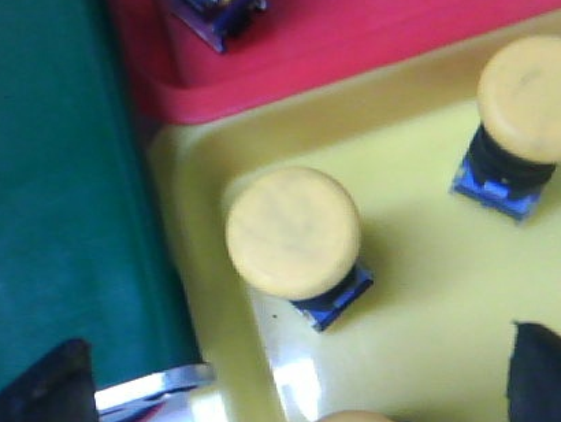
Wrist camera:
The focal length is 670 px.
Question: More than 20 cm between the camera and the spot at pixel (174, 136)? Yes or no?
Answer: yes

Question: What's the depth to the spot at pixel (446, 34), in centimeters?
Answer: The depth is 24.7 cm.

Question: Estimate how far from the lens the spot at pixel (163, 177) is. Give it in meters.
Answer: 0.242 m, roughly.

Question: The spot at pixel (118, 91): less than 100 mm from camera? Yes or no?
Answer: no

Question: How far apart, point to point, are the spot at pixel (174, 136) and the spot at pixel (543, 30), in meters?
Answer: 0.143 m

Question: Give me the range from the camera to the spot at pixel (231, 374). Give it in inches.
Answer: That's 9.1 in.

